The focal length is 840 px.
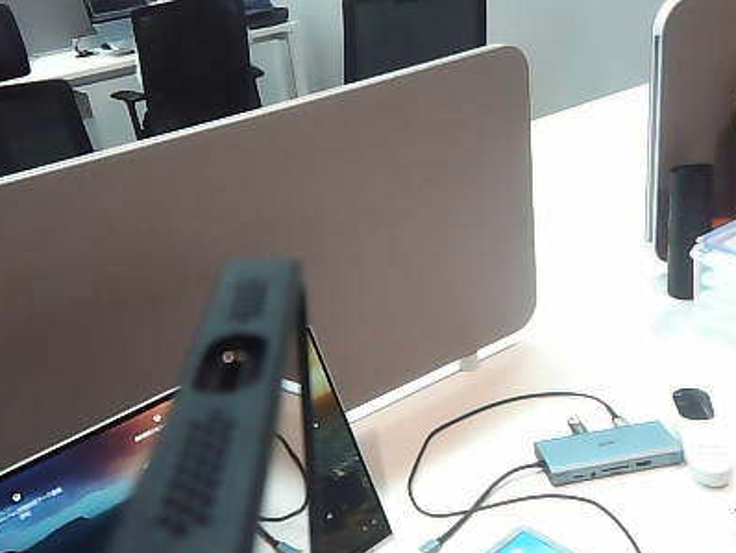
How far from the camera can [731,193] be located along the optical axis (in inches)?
43.49

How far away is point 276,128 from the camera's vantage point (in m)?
0.730

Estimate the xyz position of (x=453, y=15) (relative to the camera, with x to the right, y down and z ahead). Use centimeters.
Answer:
(25.8, -78.3, 257.6)

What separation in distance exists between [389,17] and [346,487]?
7.221ft

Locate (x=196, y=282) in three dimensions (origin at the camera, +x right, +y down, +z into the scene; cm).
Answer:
(-14.9, 0.5, 72.6)

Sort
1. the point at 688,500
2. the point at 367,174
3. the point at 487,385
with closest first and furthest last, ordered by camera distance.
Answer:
the point at 688,500 < the point at 367,174 < the point at 487,385

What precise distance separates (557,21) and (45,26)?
249.3 cm

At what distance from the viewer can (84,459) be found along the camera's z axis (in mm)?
575

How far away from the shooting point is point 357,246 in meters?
0.813

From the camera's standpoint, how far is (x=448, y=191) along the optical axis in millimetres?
858

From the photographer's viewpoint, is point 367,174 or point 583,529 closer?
point 583,529

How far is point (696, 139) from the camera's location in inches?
41.01

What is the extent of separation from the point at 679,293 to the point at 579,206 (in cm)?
37.5

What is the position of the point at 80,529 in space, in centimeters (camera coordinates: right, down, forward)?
(-19.8, 17.5, 56.8)

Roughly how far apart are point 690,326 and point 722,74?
0.307 m

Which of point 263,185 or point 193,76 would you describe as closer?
point 263,185

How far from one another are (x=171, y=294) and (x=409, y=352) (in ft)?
0.932

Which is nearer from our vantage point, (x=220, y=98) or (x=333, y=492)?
(x=333, y=492)

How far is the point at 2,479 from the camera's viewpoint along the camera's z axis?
54.5 centimetres

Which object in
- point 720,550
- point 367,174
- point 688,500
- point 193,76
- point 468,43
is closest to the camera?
point 720,550

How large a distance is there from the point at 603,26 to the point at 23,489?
273.1cm

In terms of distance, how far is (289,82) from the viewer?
4.668 m

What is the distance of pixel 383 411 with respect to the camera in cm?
90.4
